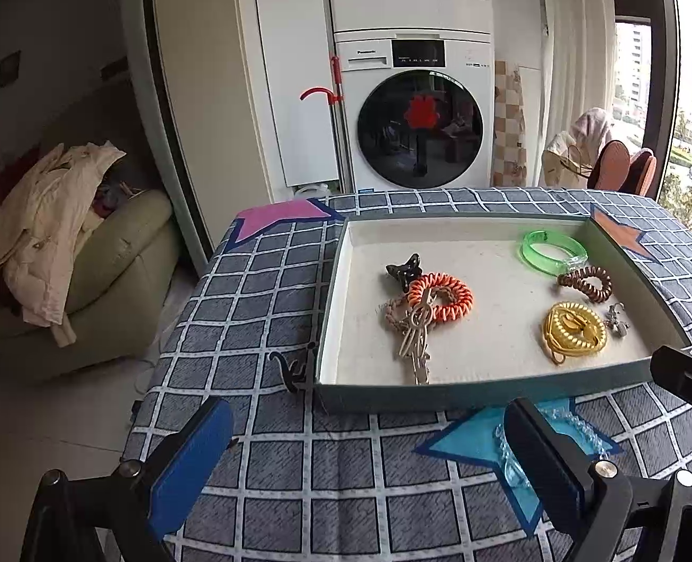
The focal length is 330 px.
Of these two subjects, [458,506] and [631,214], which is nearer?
[458,506]

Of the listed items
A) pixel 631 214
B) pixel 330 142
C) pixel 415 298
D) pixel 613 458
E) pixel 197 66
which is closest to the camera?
pixel 613 458

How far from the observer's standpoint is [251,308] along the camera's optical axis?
30.3 centimetres

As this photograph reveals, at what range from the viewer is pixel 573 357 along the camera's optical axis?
0.20 m

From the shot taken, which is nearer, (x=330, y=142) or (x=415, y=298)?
(x=415, y=298)

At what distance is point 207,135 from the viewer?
0.86 metres

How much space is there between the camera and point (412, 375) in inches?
8.36

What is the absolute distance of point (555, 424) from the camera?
0.16 m

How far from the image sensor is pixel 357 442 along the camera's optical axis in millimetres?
180

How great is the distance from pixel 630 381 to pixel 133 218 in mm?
1074

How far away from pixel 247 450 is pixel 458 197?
0.41m

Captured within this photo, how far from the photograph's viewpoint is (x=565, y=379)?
0.16m

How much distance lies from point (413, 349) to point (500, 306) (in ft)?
0.30

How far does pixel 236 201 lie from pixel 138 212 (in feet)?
1.07

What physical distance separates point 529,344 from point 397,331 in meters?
0.10

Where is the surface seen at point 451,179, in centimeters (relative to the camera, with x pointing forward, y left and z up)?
(125.9, -42.8, 42.8)

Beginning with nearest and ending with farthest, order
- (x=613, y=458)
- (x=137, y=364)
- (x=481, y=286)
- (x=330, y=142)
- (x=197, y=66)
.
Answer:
1. (x=613, y=458)
2. (x=481, y=286)
3. (x=197, y=66)
4. (x=137, y=364)
5. (x=330, y=142)

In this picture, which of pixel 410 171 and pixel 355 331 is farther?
pixel 410 171

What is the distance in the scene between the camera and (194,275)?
50.33 inches

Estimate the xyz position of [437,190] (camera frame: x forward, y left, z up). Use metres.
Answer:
(0.455, -0.133, 0.135)

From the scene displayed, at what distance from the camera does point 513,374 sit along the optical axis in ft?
0.65

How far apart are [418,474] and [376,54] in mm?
1226

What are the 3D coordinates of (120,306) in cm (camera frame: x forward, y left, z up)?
(77.7, 64.9, -5.8)
